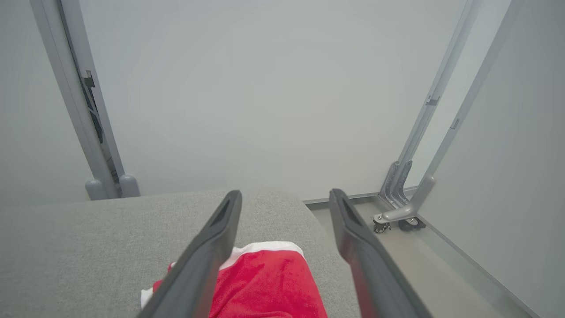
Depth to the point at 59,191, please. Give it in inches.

Its depth is about 21.1 inches.

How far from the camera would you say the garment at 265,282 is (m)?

Estimated at 0.193 meters.

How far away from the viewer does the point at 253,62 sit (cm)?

Depth: 53.4 centimeters.

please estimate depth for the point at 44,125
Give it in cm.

Roughly 45.5 centimeters.

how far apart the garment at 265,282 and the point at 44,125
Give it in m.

About 0.604 meters, straight-line.

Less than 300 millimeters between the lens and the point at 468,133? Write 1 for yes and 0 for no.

0

